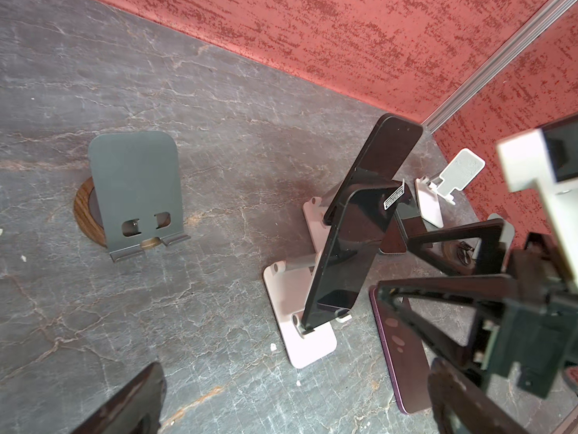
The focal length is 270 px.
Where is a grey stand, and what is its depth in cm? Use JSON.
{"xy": [134, 185], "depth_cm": 23.2}
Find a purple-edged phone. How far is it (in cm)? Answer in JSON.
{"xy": [404, 357], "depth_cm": 35.7}
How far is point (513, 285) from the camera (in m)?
0.14
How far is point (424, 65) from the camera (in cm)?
67.8
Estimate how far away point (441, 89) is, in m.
0.77
